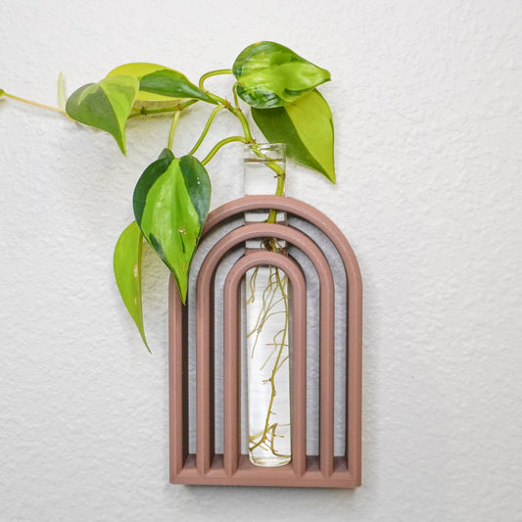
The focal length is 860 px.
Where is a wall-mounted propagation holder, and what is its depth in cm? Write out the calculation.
Position in the image: (224, 351)
Edges: (258, 484), (279, 198)
Size in pixels = sqrt((279 - 258)^2 + (484 - 198)^2) = 287 px
True size: about 13.7 cm
Depth = focal length * true size / size in pixels = 860 * 13.7 / 287 = 41.1 cm
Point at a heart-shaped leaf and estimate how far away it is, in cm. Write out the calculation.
Position in the image: (174, 210)
Edges: (168, 151), (184, 302)
Size in pixels = sqrt((184 - 168)^2 + (302 - 151)^2) = 152 px
True size: about 6.8 cm
Depth = focal length * true size / size in pixels = 860 * 6.8 / 152 = 38.5 cm
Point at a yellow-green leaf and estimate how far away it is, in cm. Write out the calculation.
Position in the image: (130, 273)
Edges: (126, 227), (149, 351)
Size in pixels = sqrt((149 - 126)^2 + (351 - 227)^2) = 126 px
True size: about 5.9 cm
Depth = focal length * true size / size in pixels = 860 * 5.9 / 126 = 40.3 cm
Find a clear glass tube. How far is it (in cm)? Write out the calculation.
Position in the image: (267, 323)
Edges: (264, 144), (270, 464)
Size in pixels = sqrt((270 - 264)^2 + (464 - 144)^2) = 320 px
True size: about 15.4 cm
Depth = focal length * true size / size in pixels = 860 * 15.4 / 320 = 41.4 cm
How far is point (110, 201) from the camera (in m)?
0.434
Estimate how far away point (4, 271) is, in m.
0.438
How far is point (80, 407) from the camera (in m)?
0.438
